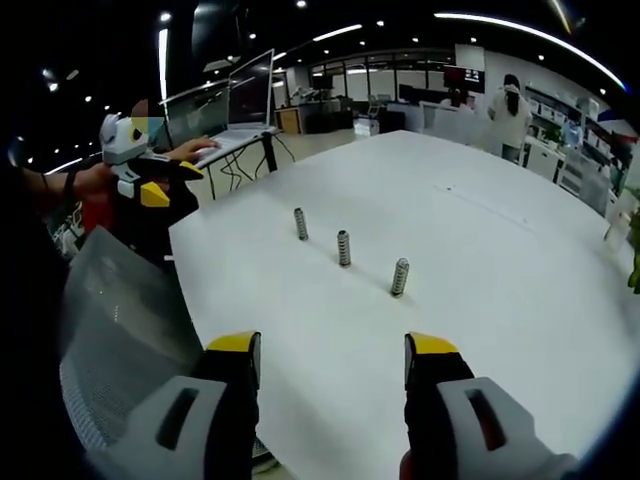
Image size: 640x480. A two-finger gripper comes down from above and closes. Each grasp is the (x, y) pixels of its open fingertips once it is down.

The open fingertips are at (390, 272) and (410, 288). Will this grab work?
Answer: Yes

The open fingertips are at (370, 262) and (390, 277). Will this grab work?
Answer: No

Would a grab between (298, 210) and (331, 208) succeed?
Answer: No

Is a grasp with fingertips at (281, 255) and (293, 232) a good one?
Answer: No

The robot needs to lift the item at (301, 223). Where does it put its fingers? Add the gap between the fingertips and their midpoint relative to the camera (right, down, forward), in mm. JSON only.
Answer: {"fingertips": [[286, 227], [317, 224]], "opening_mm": 51, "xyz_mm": [-44, -30, 343]}

